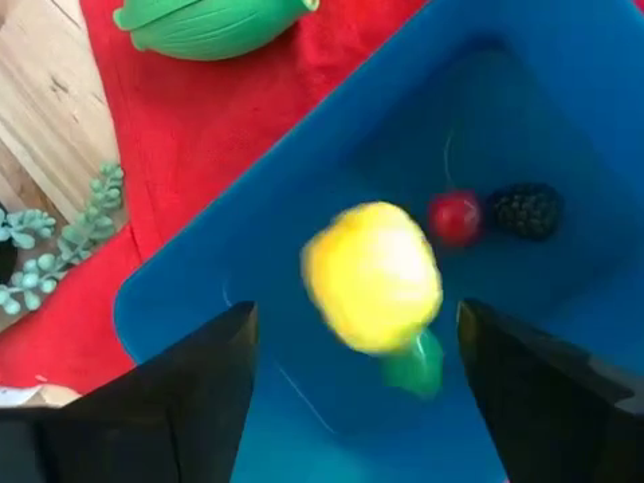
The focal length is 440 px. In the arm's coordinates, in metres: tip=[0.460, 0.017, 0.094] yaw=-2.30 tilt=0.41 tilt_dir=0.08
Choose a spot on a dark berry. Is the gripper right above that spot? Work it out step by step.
Dark berry: at (529, 209)
Spot straight below the gripper: (407, 269)
Error right in the picture: about 0.048 m
Error up in the picture: about 0.026 m
Picture right, in the arm's axes = (cos(yaw), sin(yaw)) = (cos(-2.30), sin(-2.30)) = (-0.666, -0.746)
Picture up, in the arm's axes = (-sin(yaw), cos(yaw)) = (0.746, -0.666)
Move = error right * picture right + error up * picture up = 0.048 * (-0.666, -0.746) + 0.026 * (0.746, -0.666) = (-0.013, -0.053) m
Target = tip + move = (0.460, 0.017) + (-0.013, -0.053) = (0.447, -0.036) m
Distance to move = sqrt((-0.013)^2 + (-0.053)^2) = 0.055 m
Lined up (within 0.02 m)? 0.055 >= 0.02, so no
